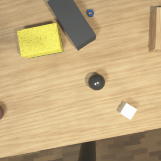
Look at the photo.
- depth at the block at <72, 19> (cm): 38
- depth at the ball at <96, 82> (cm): 37
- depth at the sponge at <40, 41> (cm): 38
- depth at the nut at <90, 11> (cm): 41
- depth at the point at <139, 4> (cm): 40
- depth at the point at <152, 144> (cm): 123
